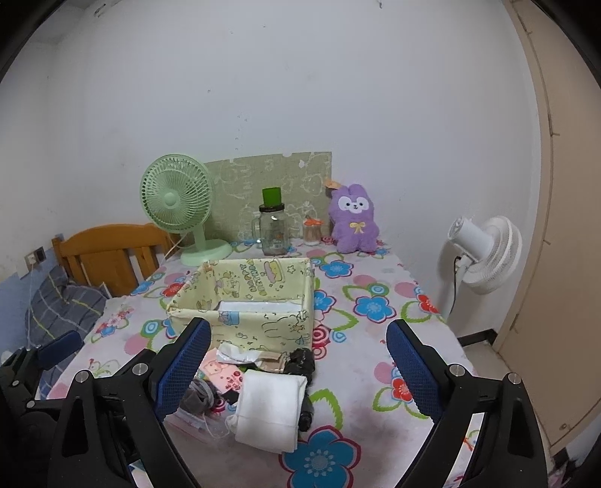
(1) What's the distance to point (214,314) from the camera position, in inches?
Solution: I'd estimate 10 inches.
(2) Compare the depth of the white folded cloth at (271,411) and point (331,105). Which is farther?
Solution: I'd go with point (331,105).
(3) Less than 40 inches from the camera: is that where point (154,91) is? Return a boolean.
Solution: true
(4) From the white folded cloth at (271,411), how far is point (214,314), in inches?
Solution: I get 5 inches.
(5) Along the viewing direction, how far away is point (152,215), in inches?
Solution: Depth: 21 inches.
(6) Distance of point (329,404) from the lens, in inches?
Solution: The depth is 9 inches.
